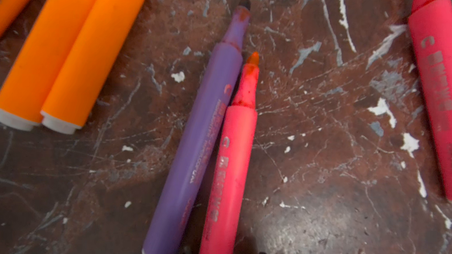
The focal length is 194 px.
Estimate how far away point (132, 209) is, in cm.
9.7
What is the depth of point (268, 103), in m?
0.100
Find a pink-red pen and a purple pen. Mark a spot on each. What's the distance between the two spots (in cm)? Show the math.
Pink-red pen: pixel (227, 176), depth ≈ 8.3 cm
Purple pen: pixel (200, 149), depth ≈ 8.6 cm
Gap across the image ≈ 1.6 cm
Depth gap = 8.6 - 8.3 = 0.3 cm
Straight-line distance = √(gap across the image² + depth gap²) = √(1.6² + 0.3²) = 1.6 cm
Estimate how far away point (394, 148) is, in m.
0.104
